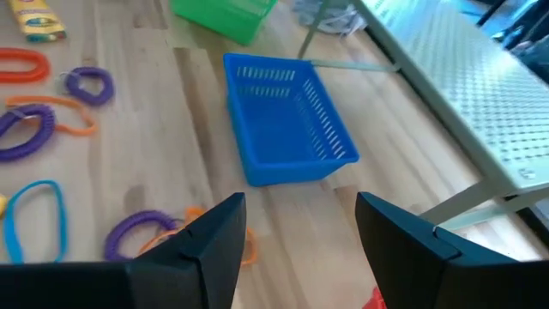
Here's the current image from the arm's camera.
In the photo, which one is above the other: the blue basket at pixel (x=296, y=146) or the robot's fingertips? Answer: In the photo, the blue basket at pixel (x=296, y=146) is above the robot's fingertips.
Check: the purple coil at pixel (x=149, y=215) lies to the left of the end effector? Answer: yes
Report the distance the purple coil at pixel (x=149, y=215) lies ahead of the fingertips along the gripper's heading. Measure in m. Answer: Along where the gripper points, the separation between its tips and the purple coil at pixel (x=149, y=215) is 0.098 meters.
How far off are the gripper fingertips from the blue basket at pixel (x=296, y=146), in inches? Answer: From the end effector fingertips to the blue basket at pixel (x=296, y=146) it is 8.9 inches.
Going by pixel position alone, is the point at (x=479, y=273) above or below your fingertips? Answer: In the image, the point at (x=479, y=273) is below the fingertips.
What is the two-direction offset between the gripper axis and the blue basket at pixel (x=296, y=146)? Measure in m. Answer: To center the blue basket at pixel (x=296, y=146) on the tool axis, the gripper moves 0.008 meters right and 0.053 meters down.
